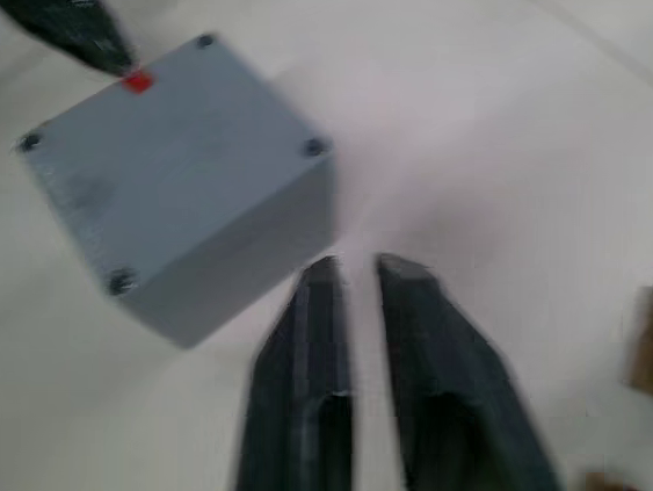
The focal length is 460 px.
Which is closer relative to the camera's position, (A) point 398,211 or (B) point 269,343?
(B) point 269,343

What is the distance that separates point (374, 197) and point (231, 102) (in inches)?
2.74

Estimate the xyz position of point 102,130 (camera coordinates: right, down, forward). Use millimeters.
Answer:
(-72, -37, 145)

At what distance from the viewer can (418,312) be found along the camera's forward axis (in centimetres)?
7.4

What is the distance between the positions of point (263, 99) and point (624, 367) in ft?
0.487

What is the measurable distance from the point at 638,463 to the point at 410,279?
0.115 metres

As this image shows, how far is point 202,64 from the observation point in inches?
6.19

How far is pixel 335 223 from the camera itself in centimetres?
18.4

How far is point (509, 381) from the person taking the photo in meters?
0.067

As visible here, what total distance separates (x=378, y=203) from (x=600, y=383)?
10.1 cm

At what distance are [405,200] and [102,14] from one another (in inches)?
5.66

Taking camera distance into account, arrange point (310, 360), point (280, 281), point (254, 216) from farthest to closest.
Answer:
point (280, 281) → point (254, 216) → point (310, 360)

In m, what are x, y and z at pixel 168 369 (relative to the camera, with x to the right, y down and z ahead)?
(-0.057, 0.045, 0.163)

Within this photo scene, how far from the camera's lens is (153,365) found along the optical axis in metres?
0.164

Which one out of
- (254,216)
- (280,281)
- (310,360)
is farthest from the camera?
(280,281)

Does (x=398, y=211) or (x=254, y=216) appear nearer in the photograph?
(x=254, y=216)

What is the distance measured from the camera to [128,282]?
0.122 meters

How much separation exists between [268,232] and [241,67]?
59 millimetres

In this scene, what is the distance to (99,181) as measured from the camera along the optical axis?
136 millimetres

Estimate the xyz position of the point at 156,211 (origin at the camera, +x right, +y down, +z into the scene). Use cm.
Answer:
(-4.9, -1.0, 12.9)

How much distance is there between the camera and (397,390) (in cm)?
7.7

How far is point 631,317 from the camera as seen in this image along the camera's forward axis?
15.6 cm
